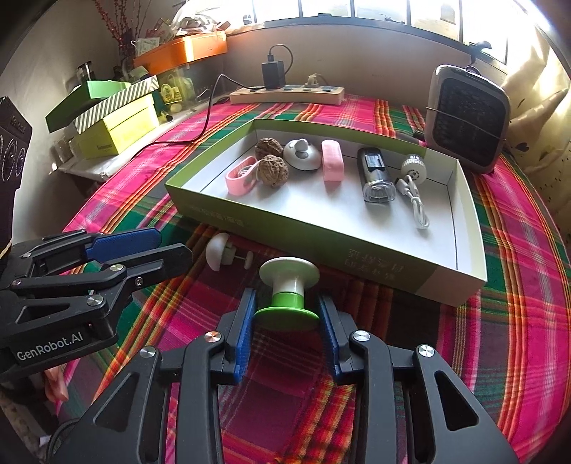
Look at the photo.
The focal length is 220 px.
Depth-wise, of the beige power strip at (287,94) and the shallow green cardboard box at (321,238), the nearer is the shallow green cardboard box.
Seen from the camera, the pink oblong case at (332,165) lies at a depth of 18.1 centimeters.
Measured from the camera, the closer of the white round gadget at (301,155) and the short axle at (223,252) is the short axle.
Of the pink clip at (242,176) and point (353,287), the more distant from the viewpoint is the pink clip at (242,176).
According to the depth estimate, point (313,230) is 11.9 centimeters from the camera.
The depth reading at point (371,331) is 11.2 centimeters.
